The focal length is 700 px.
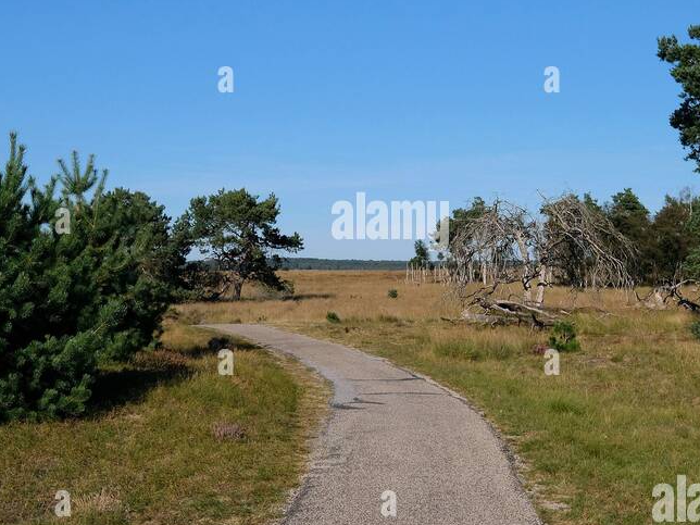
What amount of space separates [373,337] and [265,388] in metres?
13.2

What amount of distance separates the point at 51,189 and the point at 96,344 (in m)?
3.19

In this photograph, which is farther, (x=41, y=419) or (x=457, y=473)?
(x=41, y=419)

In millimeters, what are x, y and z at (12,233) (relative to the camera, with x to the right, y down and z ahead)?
(-5783, -489, 12503)

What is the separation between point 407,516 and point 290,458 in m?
3.16

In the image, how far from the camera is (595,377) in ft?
53.2

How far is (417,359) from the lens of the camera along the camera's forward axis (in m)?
21.2

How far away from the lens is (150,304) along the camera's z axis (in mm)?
17200

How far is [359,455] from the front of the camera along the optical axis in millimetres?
10247

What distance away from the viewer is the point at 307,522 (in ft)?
24.2

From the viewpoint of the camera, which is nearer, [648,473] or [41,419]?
[648,473]

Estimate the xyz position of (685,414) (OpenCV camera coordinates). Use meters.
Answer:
(5.92, 2.69, 12.04)

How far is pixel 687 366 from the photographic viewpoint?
53.7 ft

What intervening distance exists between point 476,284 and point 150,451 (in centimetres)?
1848

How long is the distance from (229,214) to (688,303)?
111 ft

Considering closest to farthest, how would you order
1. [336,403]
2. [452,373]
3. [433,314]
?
[336,403] < [452,373] < [433,314]

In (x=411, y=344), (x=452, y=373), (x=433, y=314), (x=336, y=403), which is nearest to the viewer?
(x=336, y=403)

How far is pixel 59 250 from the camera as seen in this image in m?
13.0

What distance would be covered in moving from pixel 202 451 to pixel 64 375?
3.08 meters

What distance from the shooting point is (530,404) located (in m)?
13.3

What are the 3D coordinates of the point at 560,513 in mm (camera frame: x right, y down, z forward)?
(2329, 2778, 7607)

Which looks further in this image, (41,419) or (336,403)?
(336,403)

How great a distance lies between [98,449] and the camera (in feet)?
34.1
